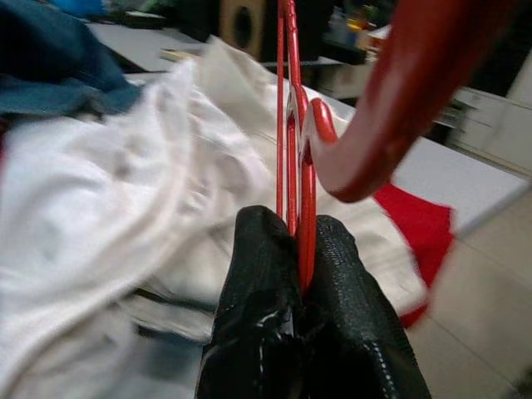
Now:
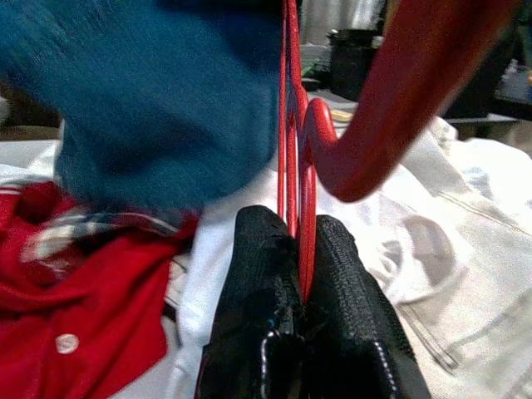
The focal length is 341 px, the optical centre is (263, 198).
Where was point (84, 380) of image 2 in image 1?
out of view
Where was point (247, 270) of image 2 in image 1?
on the gripper
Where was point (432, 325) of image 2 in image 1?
hidden
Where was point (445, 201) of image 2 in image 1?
[259, 138]
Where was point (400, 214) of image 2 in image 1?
[212, 152]
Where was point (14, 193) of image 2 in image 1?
out of view
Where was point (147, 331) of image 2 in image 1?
out of view
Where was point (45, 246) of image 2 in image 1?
out of view
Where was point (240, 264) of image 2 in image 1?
on the gripper
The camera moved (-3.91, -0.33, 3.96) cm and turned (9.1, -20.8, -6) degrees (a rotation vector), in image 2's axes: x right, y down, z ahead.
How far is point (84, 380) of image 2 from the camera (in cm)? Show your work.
In image 1: out of view, so can't triangulate
Estimated depth ≈ 19.2 cm
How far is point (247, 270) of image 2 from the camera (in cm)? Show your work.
In image 1: it moves with the camera, so can't triangulate
Estimated depth ≈ 6.6 cm
